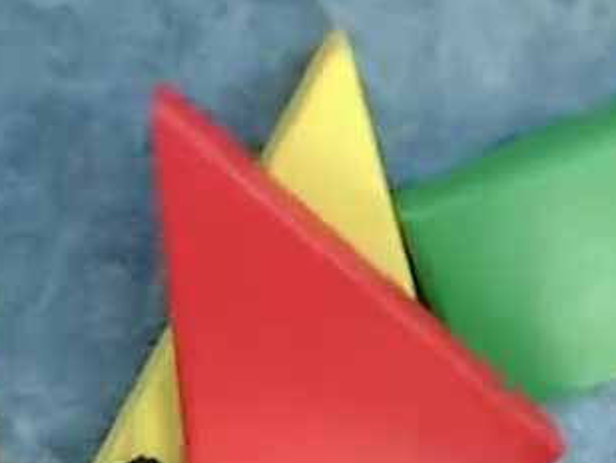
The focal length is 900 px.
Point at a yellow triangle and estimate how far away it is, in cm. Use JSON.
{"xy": [321, 152], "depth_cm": 10.4}
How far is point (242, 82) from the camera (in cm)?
11.0
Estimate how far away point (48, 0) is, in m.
0.106
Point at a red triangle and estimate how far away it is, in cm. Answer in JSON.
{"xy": [351, 438], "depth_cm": 10.8}
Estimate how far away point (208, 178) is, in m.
0.096
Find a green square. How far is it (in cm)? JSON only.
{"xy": [565, 252], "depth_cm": 11.0}
